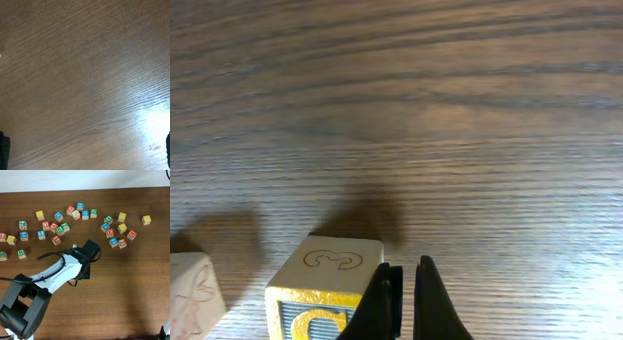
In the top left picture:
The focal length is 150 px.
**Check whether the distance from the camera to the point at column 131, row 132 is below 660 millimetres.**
yes

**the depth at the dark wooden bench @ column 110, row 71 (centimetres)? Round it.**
~25 centimetres

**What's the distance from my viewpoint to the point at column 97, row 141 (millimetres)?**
~291 millimetres

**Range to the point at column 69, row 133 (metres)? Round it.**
~0.28 metres

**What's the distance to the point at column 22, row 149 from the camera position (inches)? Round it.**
~11 inches

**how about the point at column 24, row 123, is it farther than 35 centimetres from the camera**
no

